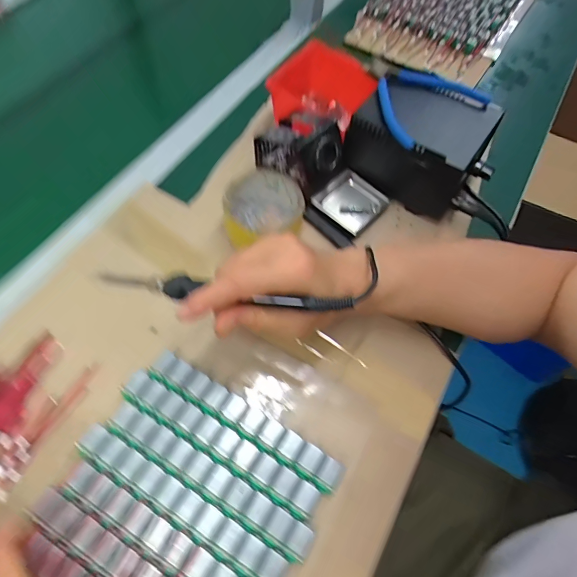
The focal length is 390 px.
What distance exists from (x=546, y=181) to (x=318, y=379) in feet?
2.124

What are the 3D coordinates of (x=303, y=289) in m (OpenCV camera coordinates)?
(0.011, 0.001, 0.289)

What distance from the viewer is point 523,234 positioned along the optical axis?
61.7 centimetres

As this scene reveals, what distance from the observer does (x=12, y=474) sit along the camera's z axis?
32.7 centimetres

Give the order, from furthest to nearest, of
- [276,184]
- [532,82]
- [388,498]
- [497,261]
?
1. [532,82]
2. [276,184]
3. [497,261]
4. [388,498]

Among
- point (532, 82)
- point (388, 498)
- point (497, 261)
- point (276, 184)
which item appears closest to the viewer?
point (388, 498)

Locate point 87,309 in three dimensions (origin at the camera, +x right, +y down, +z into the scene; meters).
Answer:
(-0.201, 0.021, 0.394)

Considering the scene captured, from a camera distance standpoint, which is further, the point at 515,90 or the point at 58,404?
the point at 515,90

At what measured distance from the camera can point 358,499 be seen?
1.114 feet

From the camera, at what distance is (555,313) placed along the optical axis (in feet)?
1.225

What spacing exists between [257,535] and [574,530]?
0.224m

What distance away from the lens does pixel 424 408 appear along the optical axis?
1.239 ft

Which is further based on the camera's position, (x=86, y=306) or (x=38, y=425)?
(x=86, y=306)

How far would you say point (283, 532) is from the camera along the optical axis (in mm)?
308

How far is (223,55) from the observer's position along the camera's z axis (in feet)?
2.144

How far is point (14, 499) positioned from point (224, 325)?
0.225m

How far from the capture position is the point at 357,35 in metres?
0.624

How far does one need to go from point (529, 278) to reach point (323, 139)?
251 millimetres

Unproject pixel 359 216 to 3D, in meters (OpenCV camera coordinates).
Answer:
(0.084, -0.084, 0.464)

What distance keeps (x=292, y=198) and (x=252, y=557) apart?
343mm

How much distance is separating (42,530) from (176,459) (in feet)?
0.348

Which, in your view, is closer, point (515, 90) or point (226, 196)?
point (226, 196)

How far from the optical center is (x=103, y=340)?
1.261ft
